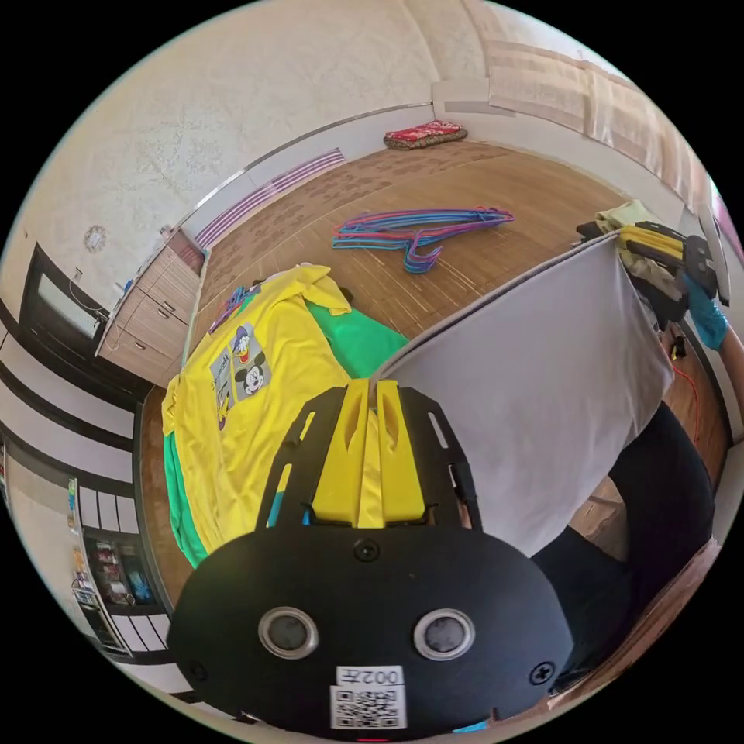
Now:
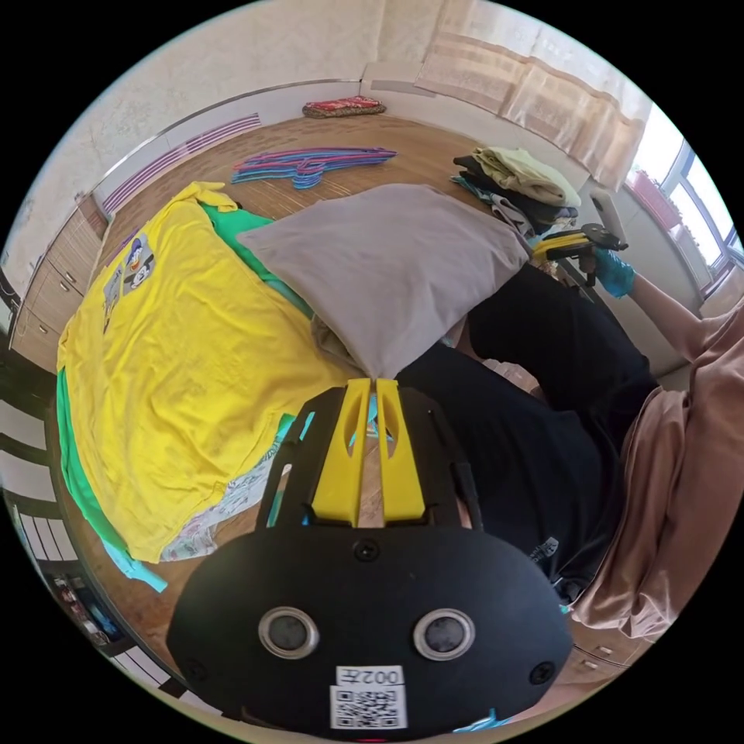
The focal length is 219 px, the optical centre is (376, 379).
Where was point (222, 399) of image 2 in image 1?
hidden
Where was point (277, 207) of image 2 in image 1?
[394, 303]
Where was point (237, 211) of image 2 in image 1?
[351, 315]
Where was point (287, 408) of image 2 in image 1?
hidden
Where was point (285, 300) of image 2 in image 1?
hidden
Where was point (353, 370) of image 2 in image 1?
hidden
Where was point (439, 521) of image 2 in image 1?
on the gripper
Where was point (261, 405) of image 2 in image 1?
hidden
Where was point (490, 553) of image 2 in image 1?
on the gripper
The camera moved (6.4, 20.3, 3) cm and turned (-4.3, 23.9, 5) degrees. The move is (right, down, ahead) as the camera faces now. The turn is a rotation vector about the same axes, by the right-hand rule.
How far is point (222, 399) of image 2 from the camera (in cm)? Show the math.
Match in image 1: hidden, so can't triangulate
Depth by eye ≈ 21.5 cm
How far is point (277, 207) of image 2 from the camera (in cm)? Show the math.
Match in image 1: (394, 303)
Lens distortion: too large to triangulate
Depth by eye ≈ 37.7 cm
